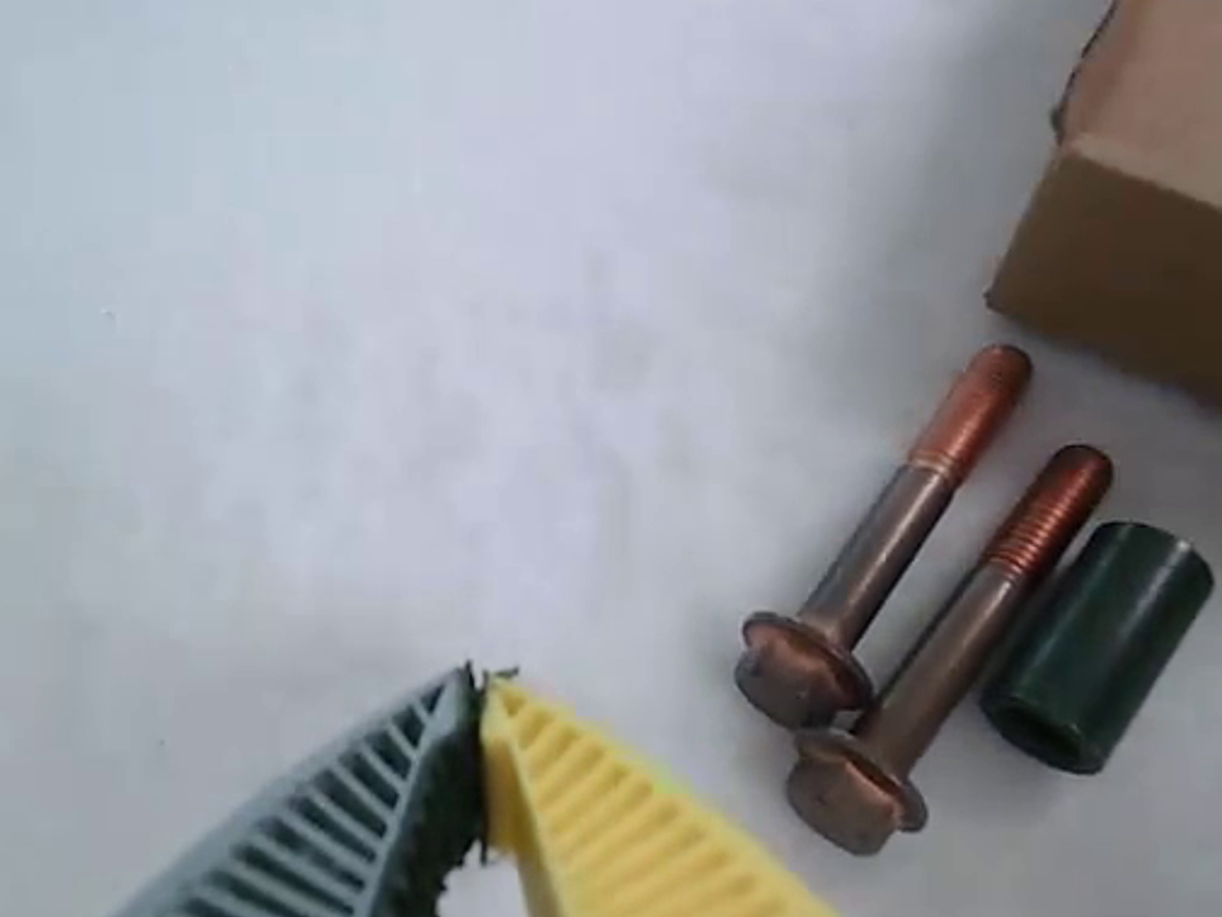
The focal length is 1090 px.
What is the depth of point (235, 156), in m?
0.211
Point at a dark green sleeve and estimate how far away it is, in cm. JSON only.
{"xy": [1099, 642], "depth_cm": 14.8}
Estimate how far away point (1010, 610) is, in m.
0.158
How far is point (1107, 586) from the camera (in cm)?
15.2
